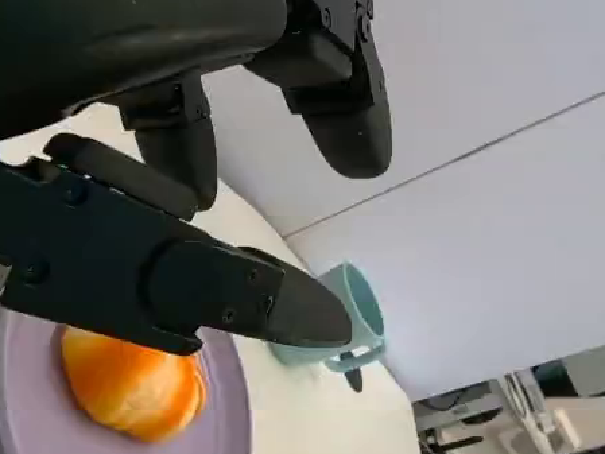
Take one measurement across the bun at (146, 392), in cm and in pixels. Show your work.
True size ≈ 8.1 cm
Opposite edges: (64, 375), (202, 404)
Size in pixels = sqrt((202 - 64)^2 + (404 - 375)^2) = 141 px
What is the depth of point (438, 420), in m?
1.561
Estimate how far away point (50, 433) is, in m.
0.261
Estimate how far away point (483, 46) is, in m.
0.504
